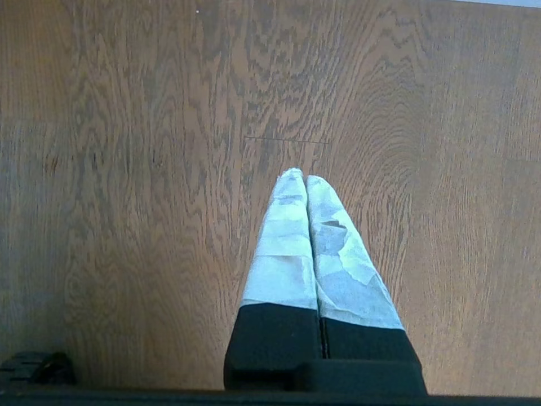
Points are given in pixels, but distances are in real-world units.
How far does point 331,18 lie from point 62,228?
1.714ft

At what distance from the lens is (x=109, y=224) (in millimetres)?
566

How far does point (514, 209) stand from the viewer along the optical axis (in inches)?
22.67

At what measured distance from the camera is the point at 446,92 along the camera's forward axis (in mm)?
552

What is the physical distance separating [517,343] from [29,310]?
80.8cm

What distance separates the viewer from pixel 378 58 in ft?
1.785

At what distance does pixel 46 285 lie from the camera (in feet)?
1.885

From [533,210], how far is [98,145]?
0.695 m

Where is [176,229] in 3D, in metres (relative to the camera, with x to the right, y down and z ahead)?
(-0.148, 0.042, 0.568)

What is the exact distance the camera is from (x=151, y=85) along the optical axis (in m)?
0.545

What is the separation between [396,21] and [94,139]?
0.490 m

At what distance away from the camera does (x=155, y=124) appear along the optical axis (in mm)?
551

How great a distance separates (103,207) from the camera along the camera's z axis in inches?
22.17

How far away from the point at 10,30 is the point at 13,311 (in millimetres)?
435

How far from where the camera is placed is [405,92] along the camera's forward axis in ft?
1.806

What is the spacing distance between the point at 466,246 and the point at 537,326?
7.45 inches

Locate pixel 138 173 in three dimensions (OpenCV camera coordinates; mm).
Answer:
(-204, -45, 559)

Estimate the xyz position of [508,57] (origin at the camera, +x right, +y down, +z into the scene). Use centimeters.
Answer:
(36.1, -22.2, 54.7)
